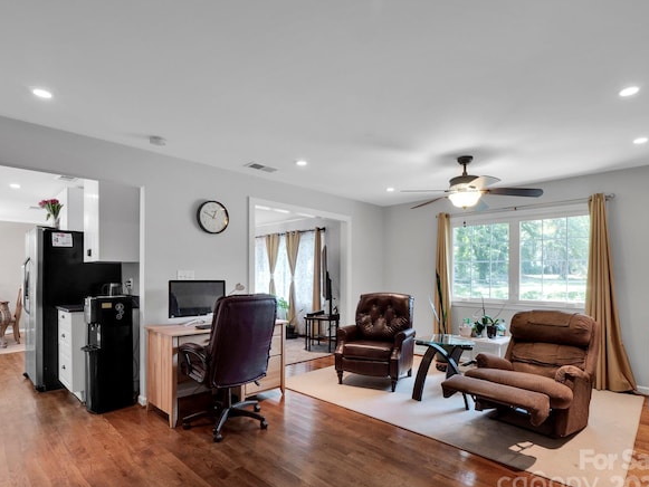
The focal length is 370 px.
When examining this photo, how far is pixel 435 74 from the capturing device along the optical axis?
227 cm

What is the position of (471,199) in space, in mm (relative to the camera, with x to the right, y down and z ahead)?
(1501, -448, 3731)

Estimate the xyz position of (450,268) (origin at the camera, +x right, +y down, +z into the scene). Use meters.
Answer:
(1.99, 0.40, 5.79)

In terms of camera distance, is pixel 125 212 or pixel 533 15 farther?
pixel 125 212

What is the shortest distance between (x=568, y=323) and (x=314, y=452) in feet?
8.05

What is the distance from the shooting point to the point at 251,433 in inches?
118

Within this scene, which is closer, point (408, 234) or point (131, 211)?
point (131, 211)

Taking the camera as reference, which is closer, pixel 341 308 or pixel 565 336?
pixel 565 336

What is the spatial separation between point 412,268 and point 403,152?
2980mm

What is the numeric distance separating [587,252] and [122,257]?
530 centimetres

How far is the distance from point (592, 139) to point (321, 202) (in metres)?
3.40

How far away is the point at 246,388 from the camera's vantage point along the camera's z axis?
3.81m

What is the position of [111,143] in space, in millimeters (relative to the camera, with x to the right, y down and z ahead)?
(-2000, -938, 3576)

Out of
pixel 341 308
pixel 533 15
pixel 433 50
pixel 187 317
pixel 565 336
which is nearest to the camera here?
pixel 533 15

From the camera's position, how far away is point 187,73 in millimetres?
2322

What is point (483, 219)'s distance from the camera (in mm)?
5470

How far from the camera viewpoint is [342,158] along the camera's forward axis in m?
3.96

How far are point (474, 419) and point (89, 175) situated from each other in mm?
4069

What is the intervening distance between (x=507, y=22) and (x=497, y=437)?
2846 mm

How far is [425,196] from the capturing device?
228 inches

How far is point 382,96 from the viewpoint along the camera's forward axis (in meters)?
2.57

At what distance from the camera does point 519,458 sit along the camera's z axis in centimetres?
254

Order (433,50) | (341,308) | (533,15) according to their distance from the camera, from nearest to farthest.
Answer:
(533,15)
(433,50)
(341,308)
